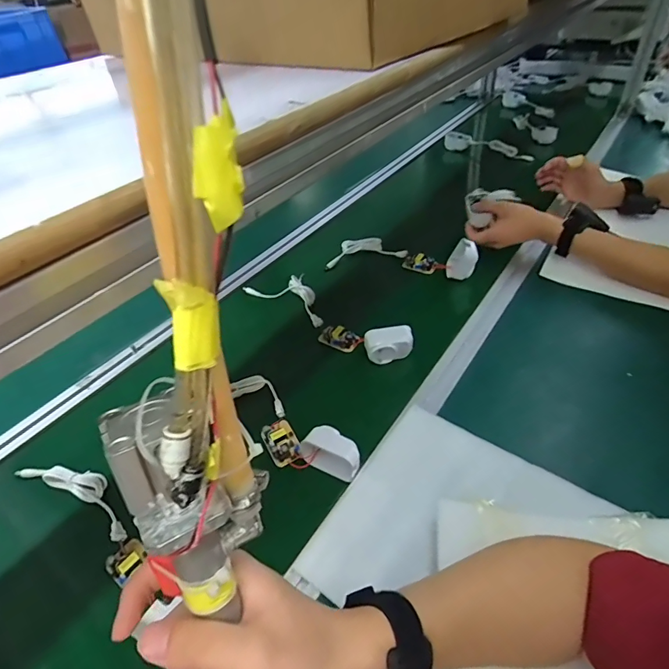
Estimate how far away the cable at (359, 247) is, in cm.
87.2
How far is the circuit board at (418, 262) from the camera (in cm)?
82.9
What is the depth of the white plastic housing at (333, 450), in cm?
51.2
